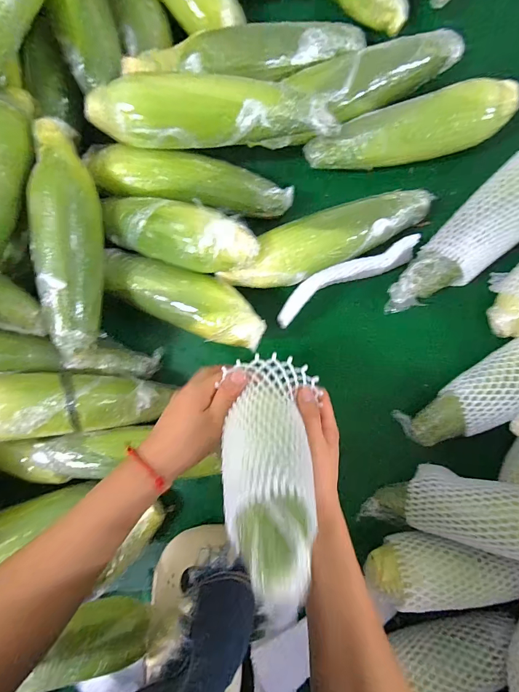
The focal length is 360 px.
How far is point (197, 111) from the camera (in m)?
0.342
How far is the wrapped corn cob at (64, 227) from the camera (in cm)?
37.0
